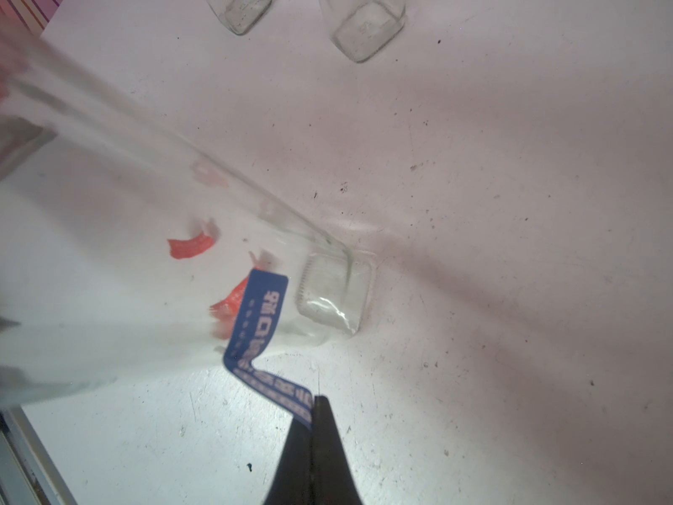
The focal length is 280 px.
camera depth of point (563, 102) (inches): 8.0
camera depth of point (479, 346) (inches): 7.1
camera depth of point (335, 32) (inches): 10.4
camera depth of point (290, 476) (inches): 2.5
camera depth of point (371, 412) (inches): 7.3
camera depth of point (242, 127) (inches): 10.5
